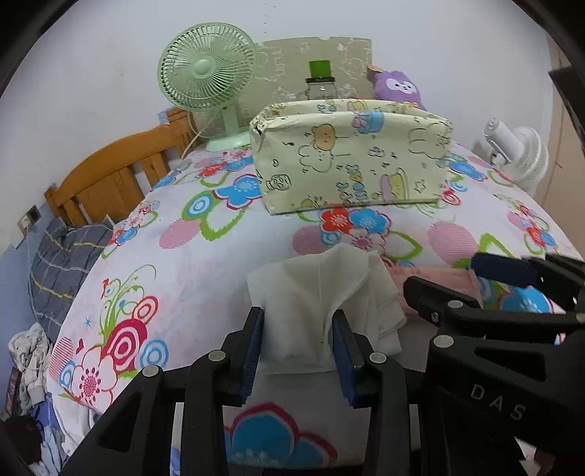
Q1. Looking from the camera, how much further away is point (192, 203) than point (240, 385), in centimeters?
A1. 21.3 cm.

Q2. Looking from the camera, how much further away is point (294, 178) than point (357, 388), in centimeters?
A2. 12.6 cm.

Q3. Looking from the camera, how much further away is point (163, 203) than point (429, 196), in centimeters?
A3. 9.1 cm.

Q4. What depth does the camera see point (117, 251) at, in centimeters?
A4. 22.9 cm.

